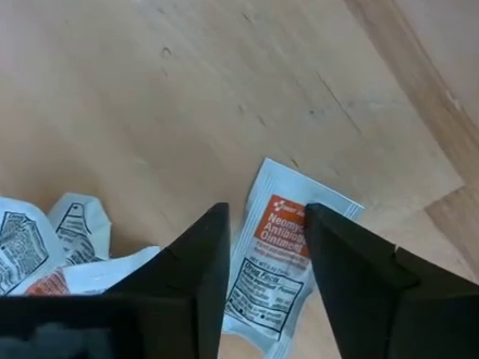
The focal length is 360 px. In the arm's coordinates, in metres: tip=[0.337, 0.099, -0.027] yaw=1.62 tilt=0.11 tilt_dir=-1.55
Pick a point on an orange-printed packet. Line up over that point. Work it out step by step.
Orange-printed packet: pixel (268, 201)
Spot straight below the gripper: (278, 223)
Offset right in the image ~ -0.003 m
Offset up in the image ~ 0.016 m
Image right, in the arm's axes = (cos(yaw), sin(yaw)) = (cos(1.62), sin(1.62)) = (-0.049, 0.999)
Image up, in the arm's axes = (-sin(yaw), cos(yaw)) = (-0.999, -0.049)
Move = offset right * image right + offset up * image up = -0.003 * (-0.049, 0.999) + 0.016 * (-0.999, -0.049) = (-0.016, -0.004) m
Goal = tip + move = (0.337, 0.099) + (-0.016, -0.004) = (0.321, 0.095) m
Length of the move = sqrt((-0.016)**2 + (-0.004)**2) = 0.016 m
Lined up before moving (within 0.02 m)? 0.016 < 0.02, so yes
